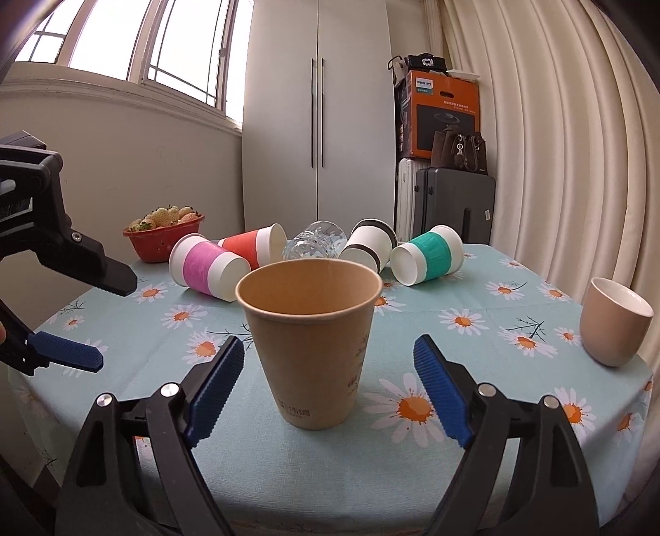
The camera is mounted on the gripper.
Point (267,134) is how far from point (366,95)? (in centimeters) Looks like 69.4 centimeters.
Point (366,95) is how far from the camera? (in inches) Roughly 52.1 inches from the viewpoint.
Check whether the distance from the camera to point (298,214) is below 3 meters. Yes
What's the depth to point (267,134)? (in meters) Around 1.443 meters.
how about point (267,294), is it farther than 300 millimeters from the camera No
